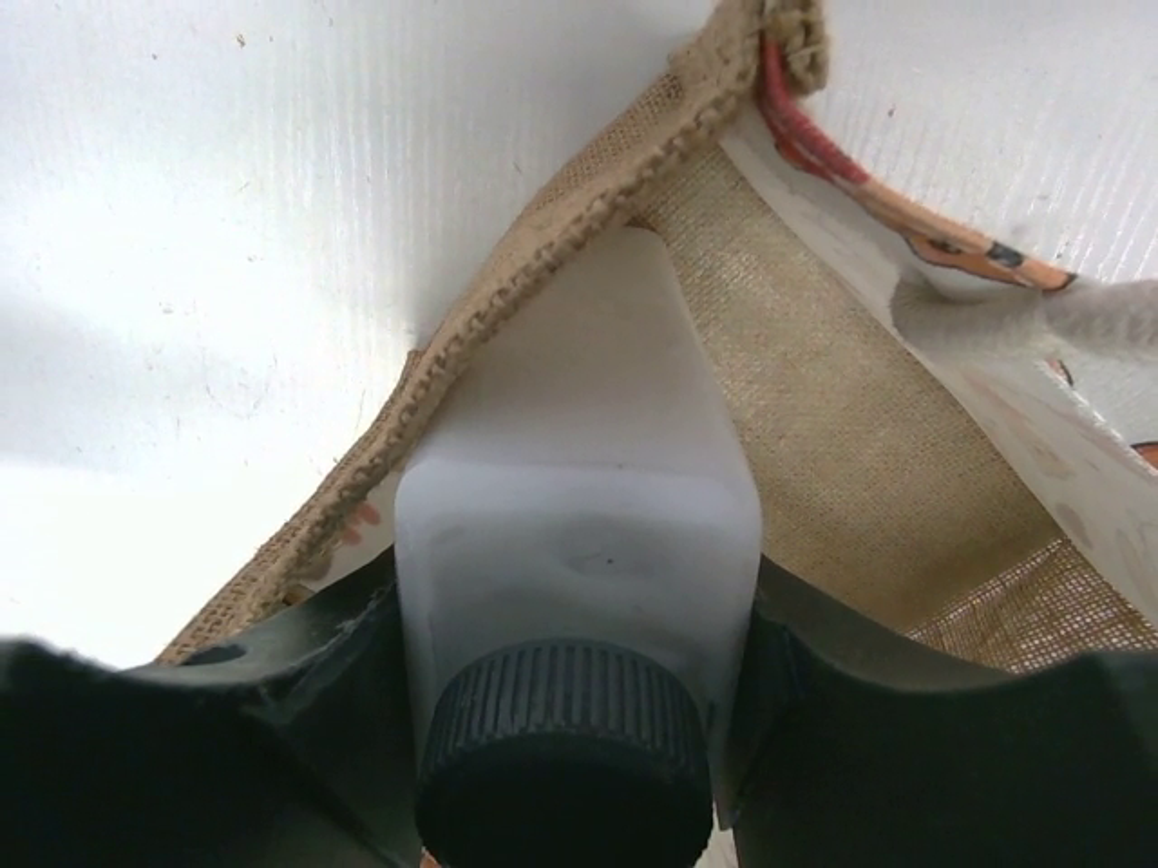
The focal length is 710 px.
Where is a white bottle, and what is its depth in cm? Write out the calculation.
Position in the image: (576, 505)
Edge pixels: (400, 482), (756, 500)
Size in the image = sqrt((756 - 400)^2 + (500 - 482)^2) = 356 px
Real size ≈ 4.4 cm
Distance from the camera = focal length * real size / size in the image = 710 * 4.4 / 356 = 8.8 cm
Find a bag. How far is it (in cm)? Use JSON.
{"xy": [894, 505], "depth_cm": 26.0}
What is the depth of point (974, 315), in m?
0.092
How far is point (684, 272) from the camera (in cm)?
22.9
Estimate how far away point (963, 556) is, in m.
0.266
